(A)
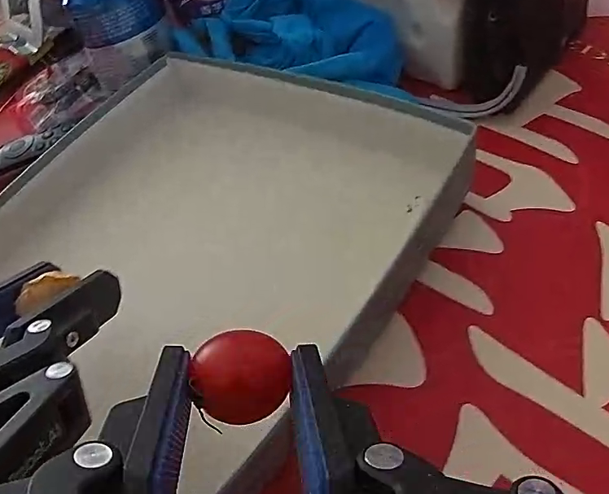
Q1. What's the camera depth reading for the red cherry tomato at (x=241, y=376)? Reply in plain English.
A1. From the viewpoint of this photo, the red cherry tomato at (x=241, y=376) is 110 mm away.

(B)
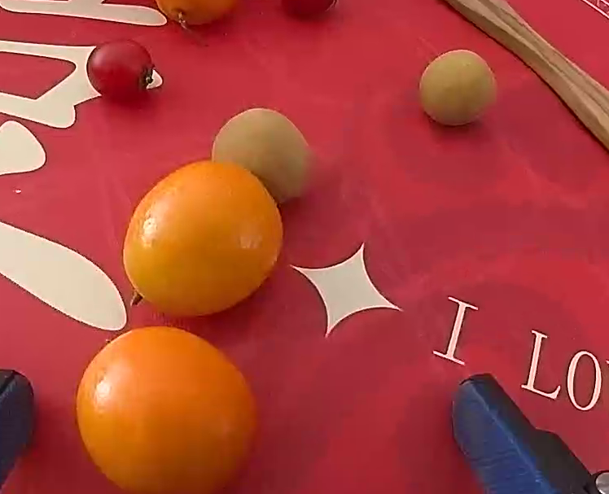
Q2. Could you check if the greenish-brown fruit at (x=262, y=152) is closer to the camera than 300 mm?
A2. Yes

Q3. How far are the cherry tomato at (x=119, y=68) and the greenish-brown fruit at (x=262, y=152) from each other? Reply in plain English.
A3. The actual distance between the cherry tomato at (x=119, y=68) and the greenish-brown fruit at (x=262, y=152) is close to 63 mm.

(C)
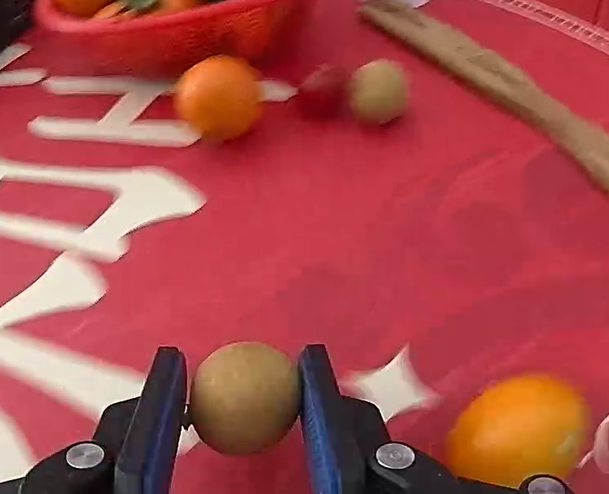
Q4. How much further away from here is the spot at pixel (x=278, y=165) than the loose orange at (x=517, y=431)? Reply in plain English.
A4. The camera's distance to the spot at pixel (x=278, y=165) is greater than its distance to the loose orange at (x=517, y=431) by 100 mm.

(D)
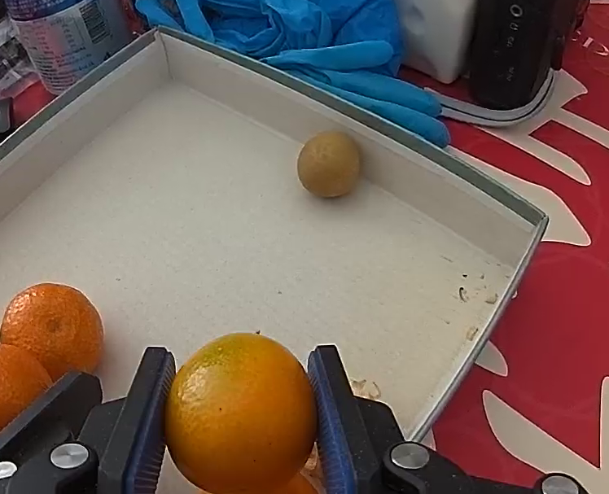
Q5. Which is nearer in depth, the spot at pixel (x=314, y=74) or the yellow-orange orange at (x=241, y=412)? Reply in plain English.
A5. Between the spot at pixel (x=314, y=74) and the yellow-orange orange at (x=241, y=412), the lens is nearest to the yellow-orange orange at (x=241, y=412).

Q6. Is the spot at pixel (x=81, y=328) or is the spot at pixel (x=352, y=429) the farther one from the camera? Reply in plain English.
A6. Comparing how far the spot at pixel (x=81, y=328) and the spot at pixel (x=352, y=429) are from the camera, the farther is the spot at pixel (x=81, y=328).

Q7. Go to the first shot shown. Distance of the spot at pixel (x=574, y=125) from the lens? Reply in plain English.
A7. Relative to the camera, the spot at pixel (x=574, y=125) sits at a depth of 258 mm.

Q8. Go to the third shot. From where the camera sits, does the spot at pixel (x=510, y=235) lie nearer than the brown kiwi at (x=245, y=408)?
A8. No

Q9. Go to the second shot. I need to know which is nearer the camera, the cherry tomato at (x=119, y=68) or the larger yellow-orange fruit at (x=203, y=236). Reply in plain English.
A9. Checking the cherry tomato at (x=119, y=68) against the larger yellow-orange fruit at (x=203, y=236), the one with less depth is the larger yellow-orange fruit.

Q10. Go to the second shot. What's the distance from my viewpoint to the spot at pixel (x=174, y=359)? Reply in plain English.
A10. The estimated depth of the spot at pixel (x=174, y=359) from the camera is 86 mm.

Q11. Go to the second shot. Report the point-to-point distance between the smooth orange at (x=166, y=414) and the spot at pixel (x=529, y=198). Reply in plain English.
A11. The distance of the smooth orange at (x=166, y=414) from the spot at pixel (x=529, y=198) is about 133 mm.

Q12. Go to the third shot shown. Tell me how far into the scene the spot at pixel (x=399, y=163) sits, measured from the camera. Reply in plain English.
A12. The spot at pixel (x=399, y=163) lies at roughly 200 mm from the camera.

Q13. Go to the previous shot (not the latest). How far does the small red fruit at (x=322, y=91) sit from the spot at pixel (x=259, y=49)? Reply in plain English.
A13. The Euclidean distance from the spot at pixel (x=259, y=49) to the small red fruit at (x=322, y=91) measures 50 mm.

